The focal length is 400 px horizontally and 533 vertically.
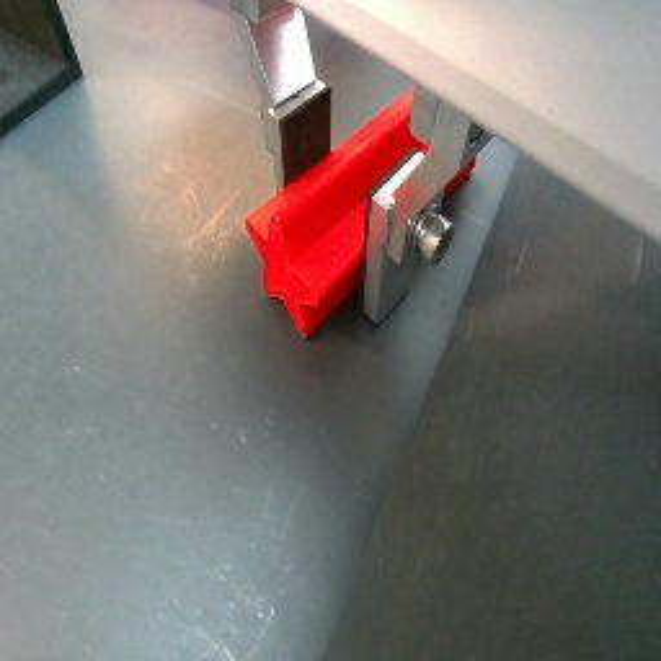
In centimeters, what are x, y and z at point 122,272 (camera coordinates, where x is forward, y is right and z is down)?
(14.9, -7.4, -1.6)

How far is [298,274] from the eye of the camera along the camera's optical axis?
5.15 inches

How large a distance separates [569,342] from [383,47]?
6.4cm

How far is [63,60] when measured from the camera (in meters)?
0.20

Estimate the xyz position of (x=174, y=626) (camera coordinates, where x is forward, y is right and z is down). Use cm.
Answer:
(9.9, -3.7, 5.5)

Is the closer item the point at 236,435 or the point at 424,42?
the point at 424,42

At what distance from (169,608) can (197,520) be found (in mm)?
17

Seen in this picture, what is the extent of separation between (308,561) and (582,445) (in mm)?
67

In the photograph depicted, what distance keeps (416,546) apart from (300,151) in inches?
4.05

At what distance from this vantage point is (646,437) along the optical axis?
0.07m

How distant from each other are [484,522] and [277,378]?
70 millimetres

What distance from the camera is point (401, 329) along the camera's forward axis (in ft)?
0.46

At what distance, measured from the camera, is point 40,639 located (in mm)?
97

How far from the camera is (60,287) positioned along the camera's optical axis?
14.5 centimetres

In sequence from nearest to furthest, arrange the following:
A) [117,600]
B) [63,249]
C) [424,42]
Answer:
[424,42] < [117,600] < [63,249]

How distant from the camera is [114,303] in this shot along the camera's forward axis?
0.14 meters

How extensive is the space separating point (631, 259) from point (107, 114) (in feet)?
0.69

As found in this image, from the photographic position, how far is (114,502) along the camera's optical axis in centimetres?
11.2

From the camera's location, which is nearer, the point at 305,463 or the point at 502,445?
the point at 502,445

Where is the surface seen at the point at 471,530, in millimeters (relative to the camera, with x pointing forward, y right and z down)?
(81, 30, 30)

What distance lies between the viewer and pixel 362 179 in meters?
0.14

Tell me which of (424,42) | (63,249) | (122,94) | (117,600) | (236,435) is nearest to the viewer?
(424,42)

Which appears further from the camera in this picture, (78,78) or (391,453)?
(78,78)
